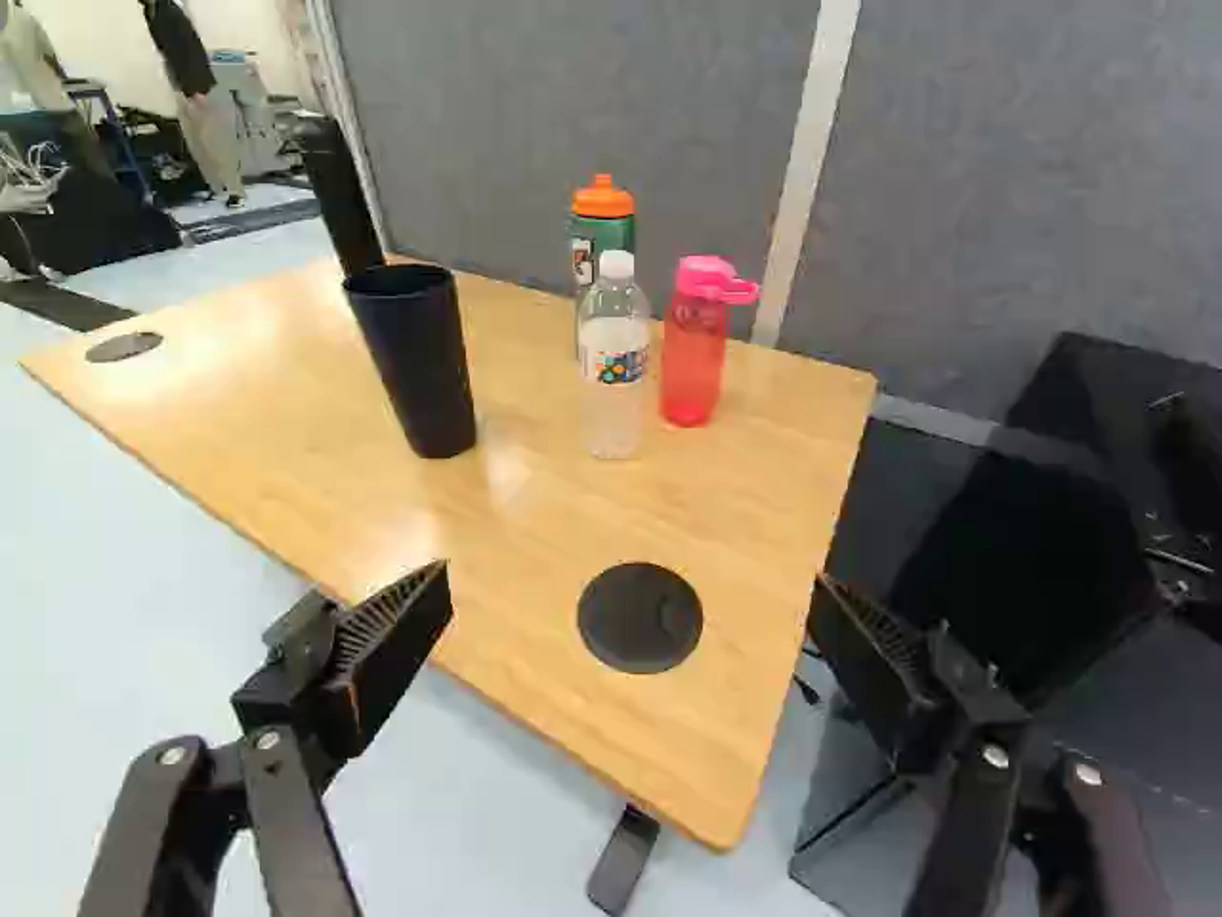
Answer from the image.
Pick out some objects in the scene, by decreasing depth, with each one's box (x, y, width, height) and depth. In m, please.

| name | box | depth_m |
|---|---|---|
| green bottle with orange lid | [569, 174, 67, 124] | 0.502 |
| pink water bottle | [661, 256, 99, 170] | 0.457 |
| black cup | [344, 266, 131, 192] | 0.380 |
| clear plastic bottle | [577, 250, 74, 208] | 0.379 |

